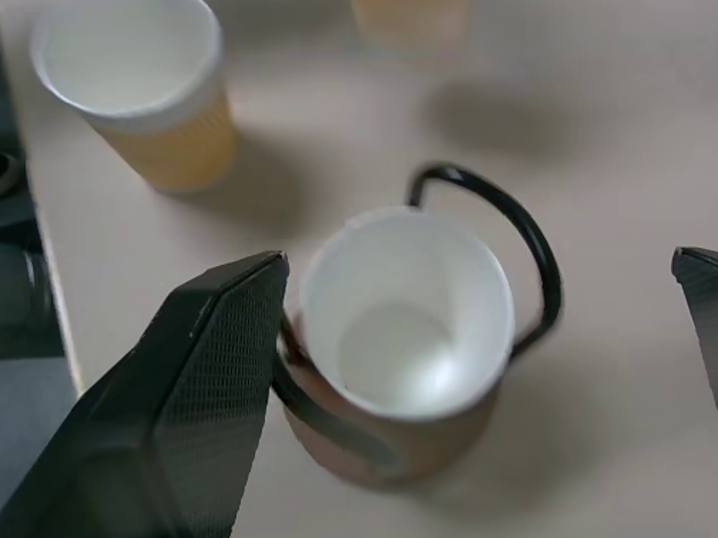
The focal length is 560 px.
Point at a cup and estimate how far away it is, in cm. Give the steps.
Pixel: (127, 53)
Edges: (99, 132), (211, 13)
Apparent span = √((211 − 99)² + (132 − 13)²) = 163 px
Physical span ≈ 7.1 cm
Depth = focal length × physical span / apparent span = 560 × 7.1 / 163 = 24.4 cm
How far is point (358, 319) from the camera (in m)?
0.274
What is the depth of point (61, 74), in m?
0.244
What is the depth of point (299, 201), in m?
0.304
